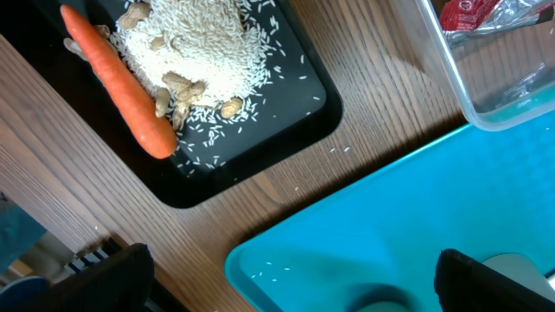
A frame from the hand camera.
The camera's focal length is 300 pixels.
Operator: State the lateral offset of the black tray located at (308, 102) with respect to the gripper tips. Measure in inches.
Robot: 0.5 inches right
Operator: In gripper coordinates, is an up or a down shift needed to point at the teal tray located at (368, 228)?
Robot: down
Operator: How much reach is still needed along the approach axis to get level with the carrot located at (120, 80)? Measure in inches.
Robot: 6.7 inches
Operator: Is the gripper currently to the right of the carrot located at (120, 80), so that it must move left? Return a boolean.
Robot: true
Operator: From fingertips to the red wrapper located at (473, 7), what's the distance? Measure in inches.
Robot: 8.0 inches
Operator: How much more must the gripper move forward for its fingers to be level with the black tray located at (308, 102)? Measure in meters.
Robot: 0.192 meters
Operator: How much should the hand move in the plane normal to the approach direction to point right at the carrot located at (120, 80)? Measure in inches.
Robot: 5.6 inches left, 0.8 inches up
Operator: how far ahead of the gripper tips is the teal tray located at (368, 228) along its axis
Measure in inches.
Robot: 7.5 inches
